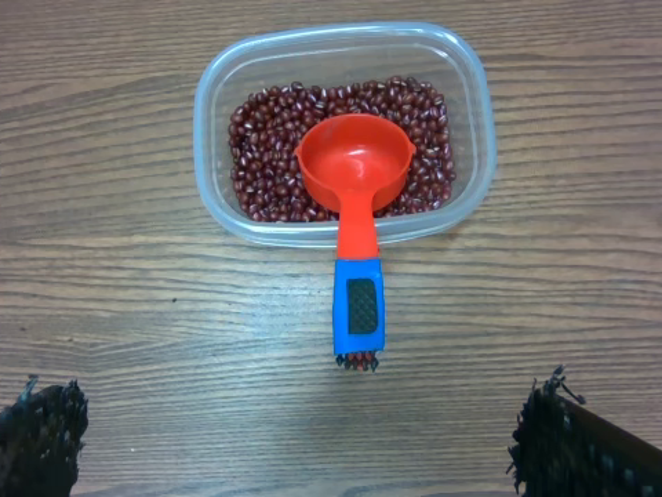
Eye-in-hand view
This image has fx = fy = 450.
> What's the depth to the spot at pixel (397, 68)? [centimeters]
27.0 cm, roughly.
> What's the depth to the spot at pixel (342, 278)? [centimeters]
20.9 cm, roughly.
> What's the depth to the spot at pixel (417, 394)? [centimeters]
28.7 cm, roughly.
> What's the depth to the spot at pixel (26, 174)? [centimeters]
31.2 cm, roughly.
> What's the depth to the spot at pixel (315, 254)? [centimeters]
30.1 cm, roughly.
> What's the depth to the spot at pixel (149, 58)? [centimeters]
32.4 cm, roughly.
